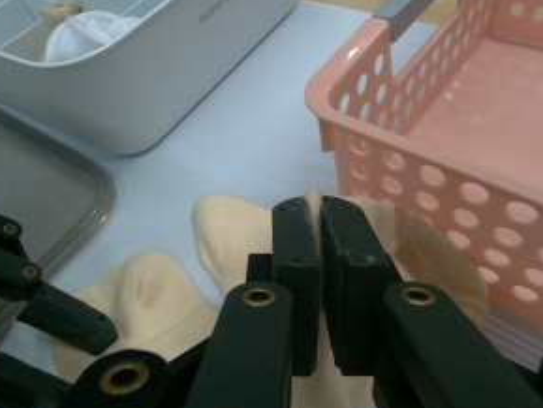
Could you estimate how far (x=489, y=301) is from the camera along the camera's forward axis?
174 millimetres

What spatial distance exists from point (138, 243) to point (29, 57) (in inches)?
6.82

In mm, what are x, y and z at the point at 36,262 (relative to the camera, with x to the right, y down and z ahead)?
(-134, 33, 234)

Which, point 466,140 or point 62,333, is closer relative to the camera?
point 62,333

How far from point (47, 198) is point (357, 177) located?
0.203 metres

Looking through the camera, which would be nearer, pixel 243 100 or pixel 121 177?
pixel 121 177

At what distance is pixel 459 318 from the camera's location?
0.211 feet

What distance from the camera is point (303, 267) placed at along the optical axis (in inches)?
3.03

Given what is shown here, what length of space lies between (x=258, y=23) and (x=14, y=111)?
0.209 m

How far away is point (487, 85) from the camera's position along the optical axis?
258 mm

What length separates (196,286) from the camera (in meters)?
0.211

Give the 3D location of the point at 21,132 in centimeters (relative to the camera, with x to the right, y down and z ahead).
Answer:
(-18.5, -5.3, 30.7)

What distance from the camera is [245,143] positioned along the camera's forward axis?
268 millimetres

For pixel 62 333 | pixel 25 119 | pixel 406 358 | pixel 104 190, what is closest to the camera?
pixel 406 358

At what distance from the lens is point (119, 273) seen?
0.737 feet

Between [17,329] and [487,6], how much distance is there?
0.338 meters

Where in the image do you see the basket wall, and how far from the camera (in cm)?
(485, 230), 14.4 cm

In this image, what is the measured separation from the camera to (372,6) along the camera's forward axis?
0.375 m

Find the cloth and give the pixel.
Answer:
(232, 234)
